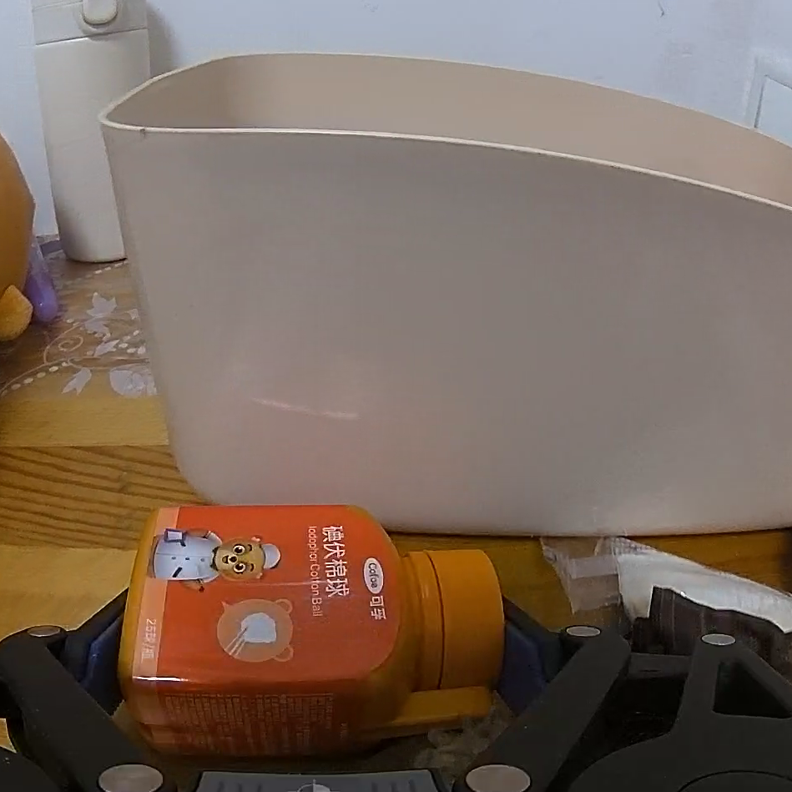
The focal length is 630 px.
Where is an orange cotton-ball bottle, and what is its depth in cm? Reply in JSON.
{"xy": [283, 623], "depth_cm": 11.1}
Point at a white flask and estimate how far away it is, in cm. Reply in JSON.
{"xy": [86, 103], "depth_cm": 28.0}
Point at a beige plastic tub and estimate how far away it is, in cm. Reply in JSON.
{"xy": [526, 337], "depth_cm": 12.6}
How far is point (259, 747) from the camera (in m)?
0.113
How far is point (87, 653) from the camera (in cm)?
10.4
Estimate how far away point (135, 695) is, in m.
0.103
